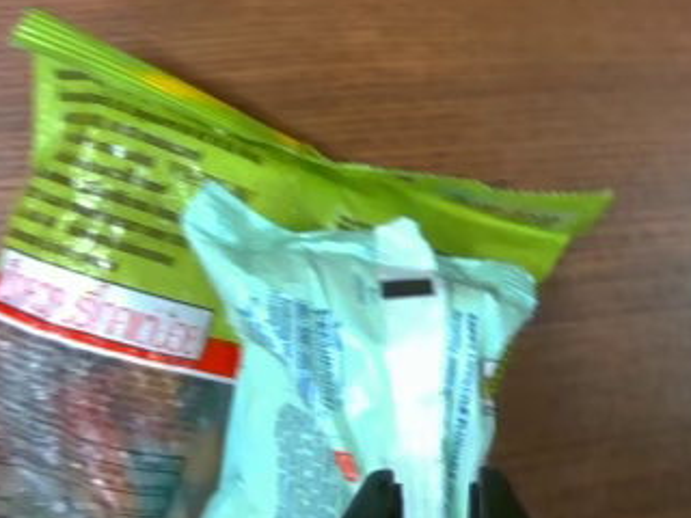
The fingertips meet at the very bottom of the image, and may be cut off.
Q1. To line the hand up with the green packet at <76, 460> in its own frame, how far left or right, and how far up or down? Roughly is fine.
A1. In the end effector's frame, pointing the fingers straight at the green packet at <76, 460> calls for a shift of 8 cm to the left and 4 cm down.

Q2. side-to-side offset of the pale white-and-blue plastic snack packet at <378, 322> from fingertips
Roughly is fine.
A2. From here, 1 cm to the left.

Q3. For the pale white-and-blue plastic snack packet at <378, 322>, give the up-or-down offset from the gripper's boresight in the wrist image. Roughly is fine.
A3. Estimate: 1 cm up.

